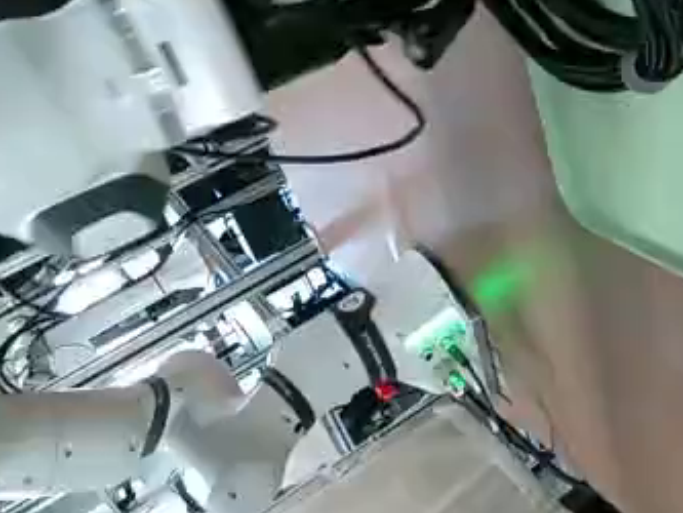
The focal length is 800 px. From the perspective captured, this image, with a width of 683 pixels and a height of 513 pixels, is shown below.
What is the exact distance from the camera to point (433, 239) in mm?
1005

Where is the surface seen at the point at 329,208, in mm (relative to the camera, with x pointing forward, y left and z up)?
(1438, 18, 86)

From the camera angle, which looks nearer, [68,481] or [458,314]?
[68,481]

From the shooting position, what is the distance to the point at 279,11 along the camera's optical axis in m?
0.36

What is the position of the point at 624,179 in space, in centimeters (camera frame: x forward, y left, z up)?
(54.7, -20.2, 5.5)

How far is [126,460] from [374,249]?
1.914 ft

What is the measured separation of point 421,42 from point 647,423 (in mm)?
470

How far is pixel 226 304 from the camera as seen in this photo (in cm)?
167.1

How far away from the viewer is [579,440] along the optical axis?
2.955ft

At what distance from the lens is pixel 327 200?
141.7 cm

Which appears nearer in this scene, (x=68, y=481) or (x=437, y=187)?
(x=68, y=481)

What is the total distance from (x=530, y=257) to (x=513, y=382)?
11.56 inches

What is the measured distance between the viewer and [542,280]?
76.5cm

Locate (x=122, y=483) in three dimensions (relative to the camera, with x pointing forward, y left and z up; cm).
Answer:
(84.8, 21.9, -23.1)

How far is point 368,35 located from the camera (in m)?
0.40

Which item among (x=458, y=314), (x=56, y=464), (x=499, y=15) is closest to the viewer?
(x=499, y=15)

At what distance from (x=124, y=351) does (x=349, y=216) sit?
59.1 centimetres

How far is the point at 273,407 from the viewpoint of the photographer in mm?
965

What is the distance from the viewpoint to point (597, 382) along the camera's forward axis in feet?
2.53

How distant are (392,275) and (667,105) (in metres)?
0.59

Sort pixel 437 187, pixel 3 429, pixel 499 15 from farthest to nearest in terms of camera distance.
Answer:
1. pixel 437 187
2. pixel 3 429
3. pixel 499 15

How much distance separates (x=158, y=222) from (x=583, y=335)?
1.558 feet

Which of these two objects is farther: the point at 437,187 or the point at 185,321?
the point at 185,321
